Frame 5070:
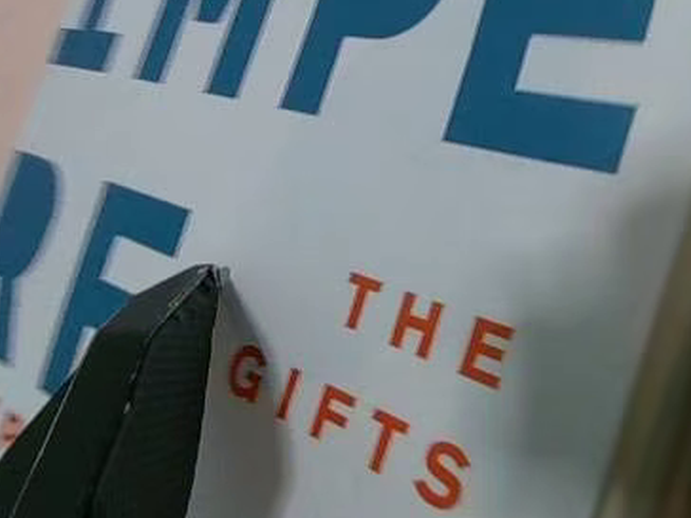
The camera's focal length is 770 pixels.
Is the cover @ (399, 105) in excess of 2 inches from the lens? Yes
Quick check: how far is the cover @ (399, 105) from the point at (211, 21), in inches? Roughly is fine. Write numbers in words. Two inches
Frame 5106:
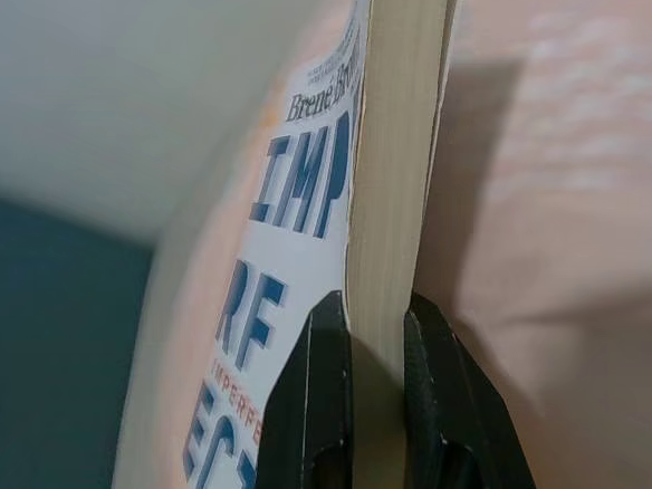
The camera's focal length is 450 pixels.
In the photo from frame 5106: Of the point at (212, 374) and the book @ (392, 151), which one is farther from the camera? The point at (212, 374)
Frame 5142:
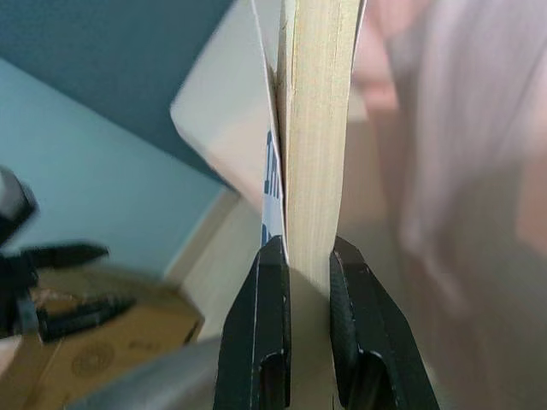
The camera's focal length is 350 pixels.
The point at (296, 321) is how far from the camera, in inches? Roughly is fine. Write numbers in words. Three inches
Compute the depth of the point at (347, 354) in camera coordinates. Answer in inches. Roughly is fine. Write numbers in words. Three inches
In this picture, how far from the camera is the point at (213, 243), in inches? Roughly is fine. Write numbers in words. Forty inches
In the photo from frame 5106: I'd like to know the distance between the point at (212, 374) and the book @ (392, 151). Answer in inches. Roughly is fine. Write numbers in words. Five inches
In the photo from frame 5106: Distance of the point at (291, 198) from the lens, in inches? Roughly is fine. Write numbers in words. Seven inches
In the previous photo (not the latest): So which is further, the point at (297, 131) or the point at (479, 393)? The point at (297, 131)
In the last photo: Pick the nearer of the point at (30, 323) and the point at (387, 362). The point at (387, 362)
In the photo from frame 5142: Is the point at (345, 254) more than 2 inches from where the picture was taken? Yes
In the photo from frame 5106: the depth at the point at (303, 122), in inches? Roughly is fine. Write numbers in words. Seven inches
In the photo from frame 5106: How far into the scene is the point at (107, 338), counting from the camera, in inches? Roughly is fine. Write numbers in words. Thirty-five inches
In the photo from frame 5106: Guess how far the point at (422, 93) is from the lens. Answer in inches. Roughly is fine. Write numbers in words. Three inches
